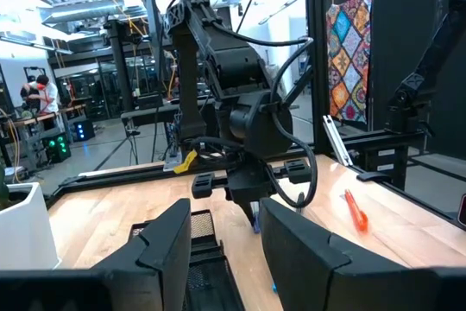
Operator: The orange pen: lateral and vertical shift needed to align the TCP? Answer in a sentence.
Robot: The in-plane displacement between the gripper axis and the orange pen amounts to 24.0 cm to the right and 17.7 cm down.
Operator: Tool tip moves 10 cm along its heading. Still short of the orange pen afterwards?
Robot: Yes
